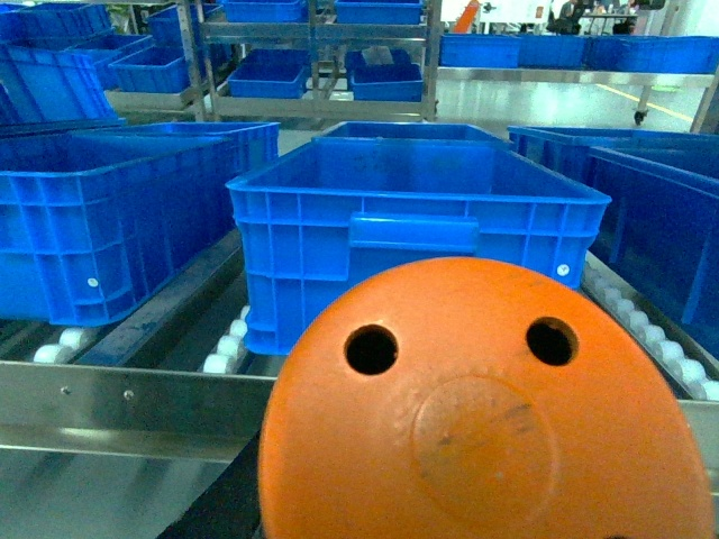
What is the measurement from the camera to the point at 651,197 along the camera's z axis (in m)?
0.56

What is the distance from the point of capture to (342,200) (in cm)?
36.0

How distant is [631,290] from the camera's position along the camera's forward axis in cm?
65.4

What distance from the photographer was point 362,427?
0.07 metres

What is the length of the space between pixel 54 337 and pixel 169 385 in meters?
0.22

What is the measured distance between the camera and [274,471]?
0.225 ft

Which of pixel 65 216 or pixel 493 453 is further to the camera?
pixel 65 216

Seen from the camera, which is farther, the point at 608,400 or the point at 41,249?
the point at 41,249

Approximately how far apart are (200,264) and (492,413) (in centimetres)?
57.6

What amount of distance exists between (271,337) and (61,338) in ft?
0.76

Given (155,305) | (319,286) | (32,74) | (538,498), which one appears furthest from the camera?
(32,74)

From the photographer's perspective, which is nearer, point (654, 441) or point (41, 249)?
point (654, 441)

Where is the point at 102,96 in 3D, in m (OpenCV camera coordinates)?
(-0.679, -0.476, 1.154)

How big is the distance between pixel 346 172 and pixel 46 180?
1.464ft

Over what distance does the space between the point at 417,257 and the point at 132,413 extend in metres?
0.28

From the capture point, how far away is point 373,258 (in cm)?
37.8

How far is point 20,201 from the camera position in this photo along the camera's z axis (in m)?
0.41

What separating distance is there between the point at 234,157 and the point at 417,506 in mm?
878

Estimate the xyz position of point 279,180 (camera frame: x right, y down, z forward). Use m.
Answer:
(-0.097, -0.111, 0.500)

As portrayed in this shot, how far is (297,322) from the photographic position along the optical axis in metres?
0.41

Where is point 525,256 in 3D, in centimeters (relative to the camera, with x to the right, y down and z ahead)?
(13.1, -2.0, 37.3)

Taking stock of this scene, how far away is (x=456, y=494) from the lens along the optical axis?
0.06m

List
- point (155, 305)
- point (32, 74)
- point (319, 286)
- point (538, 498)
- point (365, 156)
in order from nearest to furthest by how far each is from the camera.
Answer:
1. point (538, 498)
2. point (319, 286)
3. point (155, 305)
4. point (365, 156)
5. point (32, 74)
